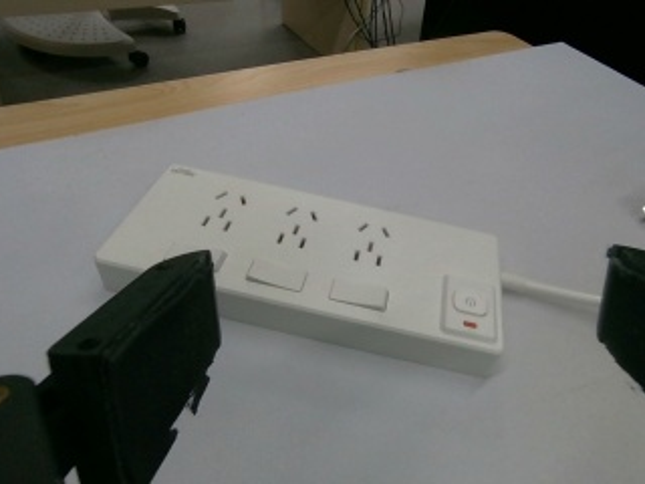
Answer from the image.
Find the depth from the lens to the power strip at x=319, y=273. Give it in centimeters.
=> The depth is 23.4 centimeters.
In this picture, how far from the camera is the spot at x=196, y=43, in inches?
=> The camera is 72.3 inches from the spot at x=196, y=43.
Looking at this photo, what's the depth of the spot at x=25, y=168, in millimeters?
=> 313 millimeters, roughly.
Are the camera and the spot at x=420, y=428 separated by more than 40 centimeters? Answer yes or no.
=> no
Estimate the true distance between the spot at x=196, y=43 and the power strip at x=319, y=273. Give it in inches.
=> My estimate is 73.7 inches.
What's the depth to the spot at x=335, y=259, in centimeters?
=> I'd say 24.3 centimeters.
